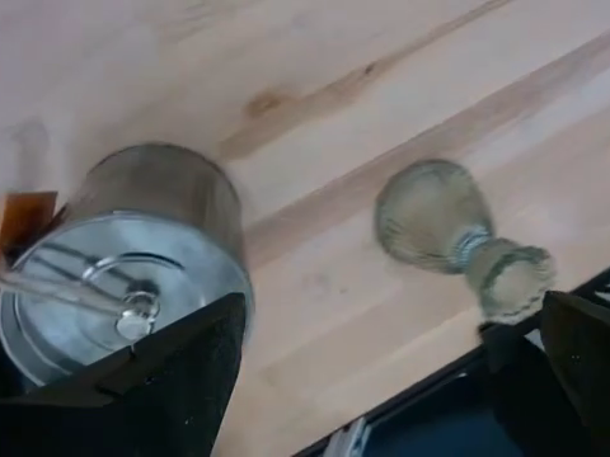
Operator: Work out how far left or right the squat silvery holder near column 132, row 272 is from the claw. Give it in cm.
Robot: left 7.6
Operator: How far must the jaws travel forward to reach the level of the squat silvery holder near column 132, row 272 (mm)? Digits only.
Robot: 16
